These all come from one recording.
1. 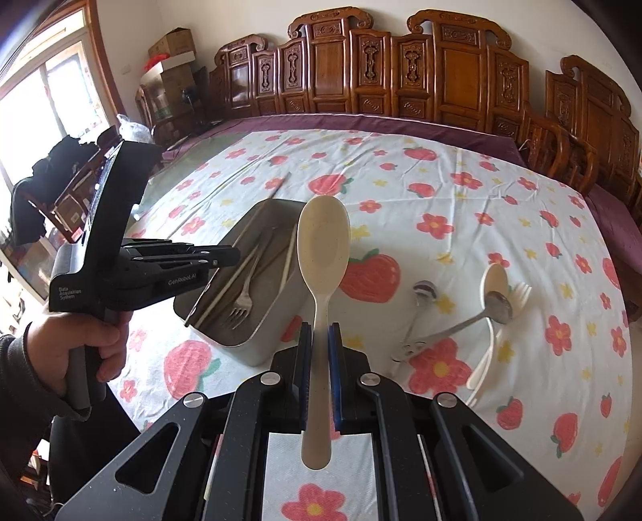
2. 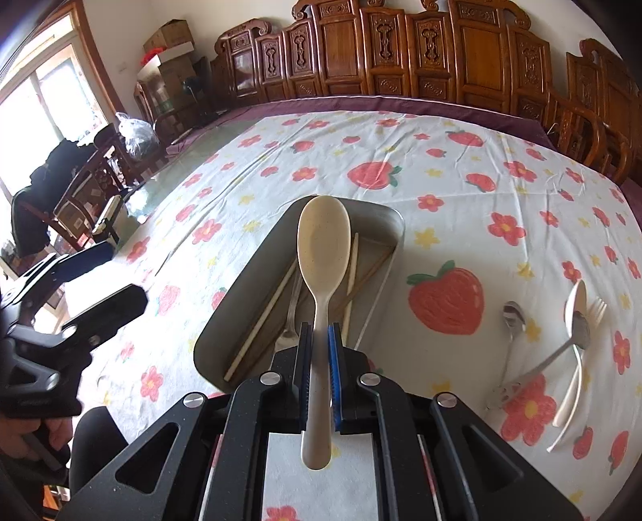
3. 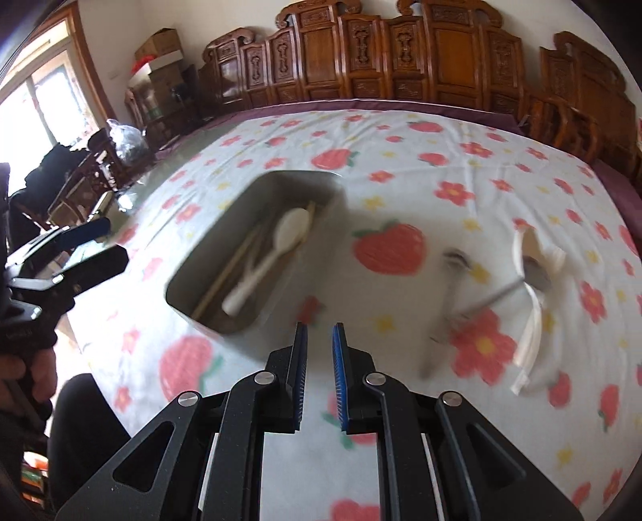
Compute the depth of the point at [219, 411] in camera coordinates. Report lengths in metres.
Maybe 0.068 m.
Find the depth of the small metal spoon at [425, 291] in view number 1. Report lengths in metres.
Approximately 0.269 m.
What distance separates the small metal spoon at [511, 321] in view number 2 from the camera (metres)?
Around 0.181 m.
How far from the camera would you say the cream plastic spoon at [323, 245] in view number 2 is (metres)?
The cream plastic spoon at [323, 245] in view number 2 sits about 0.144 m away.
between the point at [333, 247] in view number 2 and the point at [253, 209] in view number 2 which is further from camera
Looks like the point at [253, 209] in view number 2.
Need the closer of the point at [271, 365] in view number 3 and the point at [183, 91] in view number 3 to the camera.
The point at [271, 365] in view number 3 is closest.
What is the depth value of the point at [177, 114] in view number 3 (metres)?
That's 1.304 m.
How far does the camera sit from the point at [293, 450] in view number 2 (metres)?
It's 0.163 m away.
